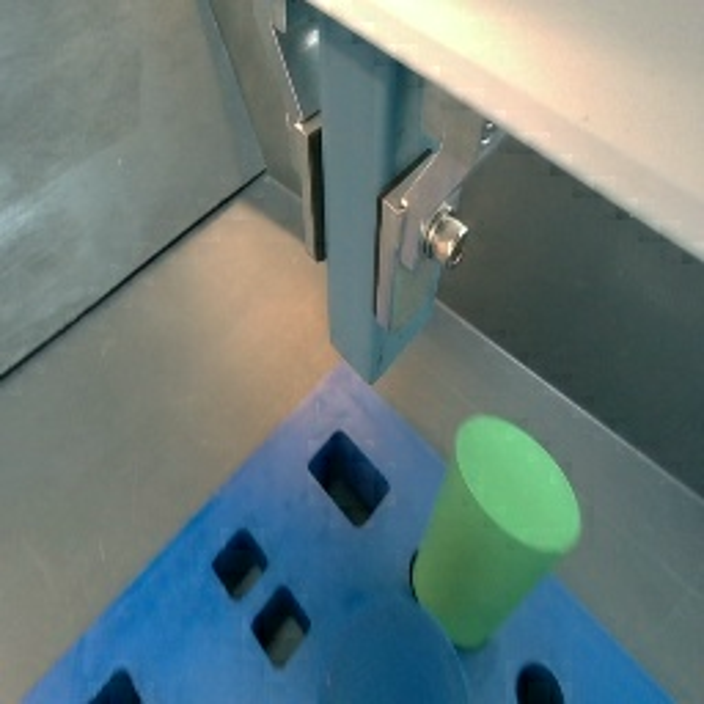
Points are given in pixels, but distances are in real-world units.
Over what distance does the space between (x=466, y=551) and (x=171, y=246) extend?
0.36 metres

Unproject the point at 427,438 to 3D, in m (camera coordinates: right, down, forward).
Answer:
(0.062, 0.049, 0.320)

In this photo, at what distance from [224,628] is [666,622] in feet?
0.87

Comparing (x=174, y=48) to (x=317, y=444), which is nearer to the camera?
(x=317, y=444)

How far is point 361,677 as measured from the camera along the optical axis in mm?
113

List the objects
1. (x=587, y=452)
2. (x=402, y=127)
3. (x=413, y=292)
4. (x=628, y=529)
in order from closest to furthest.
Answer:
(x=402, y=127) → (x=413, y=292) → (x=628, y=529) → (x=587, y=452)

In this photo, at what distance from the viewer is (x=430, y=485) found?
0.815 feet

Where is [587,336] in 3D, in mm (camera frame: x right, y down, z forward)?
(181, -8, 317)

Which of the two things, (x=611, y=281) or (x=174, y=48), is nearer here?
(x=611, y=281)

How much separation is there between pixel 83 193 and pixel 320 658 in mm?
344

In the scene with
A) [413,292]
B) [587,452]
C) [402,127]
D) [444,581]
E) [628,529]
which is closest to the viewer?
[402,127]

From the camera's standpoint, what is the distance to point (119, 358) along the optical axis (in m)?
0.35

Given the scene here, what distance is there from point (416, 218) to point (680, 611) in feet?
0.93

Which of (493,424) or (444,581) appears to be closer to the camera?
(493,424)

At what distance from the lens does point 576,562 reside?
0.28 meters

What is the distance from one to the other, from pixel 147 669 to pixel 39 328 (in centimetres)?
25.0

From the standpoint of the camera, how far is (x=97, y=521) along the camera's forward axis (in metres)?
0.28

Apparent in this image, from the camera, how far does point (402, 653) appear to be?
4.55 inches

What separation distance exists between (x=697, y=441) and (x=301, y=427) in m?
0.27

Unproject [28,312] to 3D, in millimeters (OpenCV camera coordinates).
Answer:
(-255, -24, 344)

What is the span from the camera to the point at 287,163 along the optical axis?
0.45 m

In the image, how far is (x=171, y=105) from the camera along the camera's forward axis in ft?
1.36

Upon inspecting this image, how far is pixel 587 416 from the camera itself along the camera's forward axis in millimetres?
333
